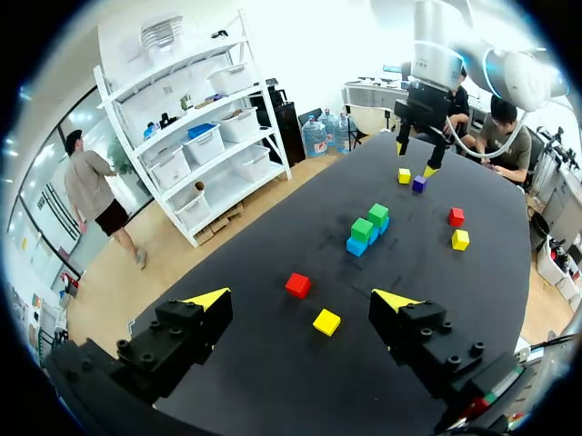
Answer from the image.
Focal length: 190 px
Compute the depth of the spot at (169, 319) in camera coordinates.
6.1 cm.
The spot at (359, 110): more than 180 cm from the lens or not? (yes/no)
No.
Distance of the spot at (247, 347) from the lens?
26.6 cm.
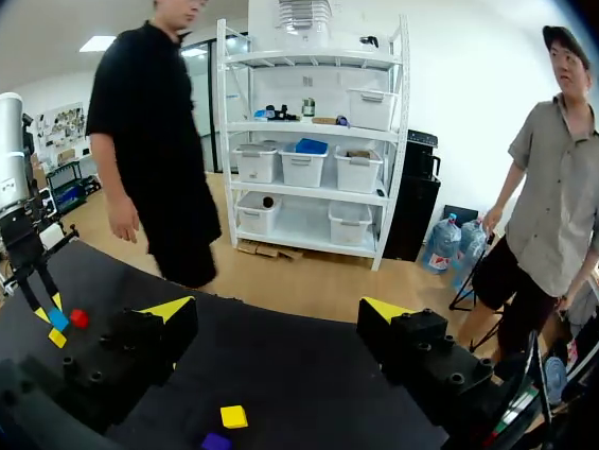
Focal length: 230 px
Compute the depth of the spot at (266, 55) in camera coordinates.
105.5 cm.
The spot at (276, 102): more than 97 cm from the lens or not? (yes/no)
Yes.
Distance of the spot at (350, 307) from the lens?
130.3 cm.
